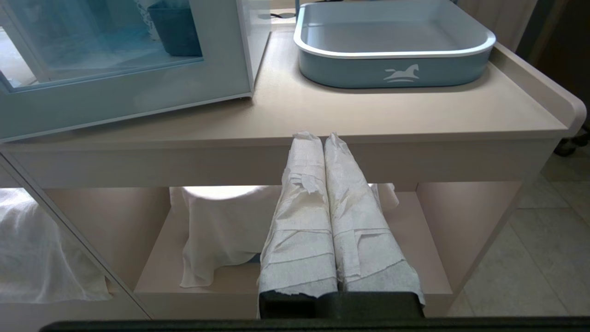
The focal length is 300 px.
(1) Depth-wise, the point at column 100, row 256 or the blue tray at column 392, row 68: which comes first?
Solution: blue tray at column 392, row 68
(2) Depth-wise, the point at column 552, row 235 or the point at column 235, row 308: which comes first?
Solution: point at column 235, row 308
(3) Depth-wise, the point at column 216, row 265 or the point at column 445, row 164: which comes first?
Solution: point at column 445, row 164
(4) How much distance separates the camera from the point at column 26, row 23? In centimeters, please.
Solution: 46.9
(5) For this image, determine the depth of the point at column 336, row 58. In centimeters, please.
Solution: 47.9
(6) Kindly provide the distance between the blue tray at column 392, row 68 and the point at column 235, row 308. In centimeters, please.
Solution: 71.2
